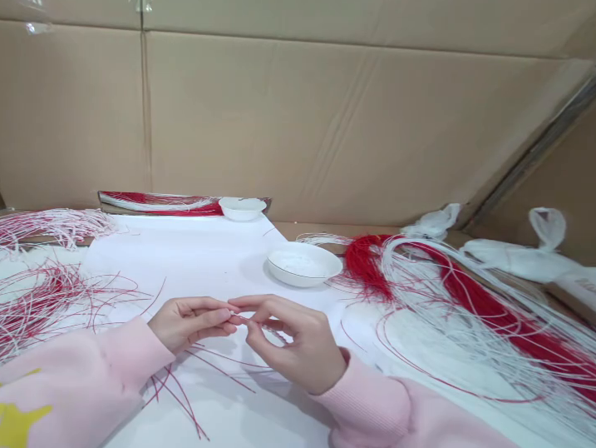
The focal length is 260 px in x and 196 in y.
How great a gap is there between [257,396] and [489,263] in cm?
57.9

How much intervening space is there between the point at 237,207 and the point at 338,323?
1.294ft

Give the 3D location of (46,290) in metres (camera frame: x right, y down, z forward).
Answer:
(-0.327, 0.120, 0.256)

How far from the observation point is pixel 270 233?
0.607 metres

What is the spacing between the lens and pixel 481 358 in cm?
39.5

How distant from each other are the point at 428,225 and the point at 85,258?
76.9 cm

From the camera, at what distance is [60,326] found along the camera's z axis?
22.5 cm

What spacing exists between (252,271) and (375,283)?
0.202 m

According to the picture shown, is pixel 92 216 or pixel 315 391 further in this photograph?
pixel 92 216

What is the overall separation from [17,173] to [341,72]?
2.293 ft

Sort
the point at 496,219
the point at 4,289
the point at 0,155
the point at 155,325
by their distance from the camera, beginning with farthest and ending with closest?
1. the point at 496,219
2. the point at 0,155
3. the point at 4,289
4. the point at 155,325

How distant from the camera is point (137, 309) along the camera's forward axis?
0.966ft

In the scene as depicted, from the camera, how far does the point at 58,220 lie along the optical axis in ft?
1.276

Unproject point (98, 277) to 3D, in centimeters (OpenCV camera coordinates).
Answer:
(-29.1, 10.9, 31.9)

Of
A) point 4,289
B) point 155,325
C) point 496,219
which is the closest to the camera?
point 155,325

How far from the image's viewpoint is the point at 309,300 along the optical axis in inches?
16.46

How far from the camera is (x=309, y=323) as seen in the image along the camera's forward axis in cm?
22.5

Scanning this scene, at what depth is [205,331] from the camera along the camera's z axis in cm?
24.9

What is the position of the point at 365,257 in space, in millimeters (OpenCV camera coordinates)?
(119, 87, 576)

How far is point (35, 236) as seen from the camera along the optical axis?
0.353m

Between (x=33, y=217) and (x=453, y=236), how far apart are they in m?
1.021

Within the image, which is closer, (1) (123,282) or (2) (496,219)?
(1) (123,282)

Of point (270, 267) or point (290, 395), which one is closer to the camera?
point (290, 395)
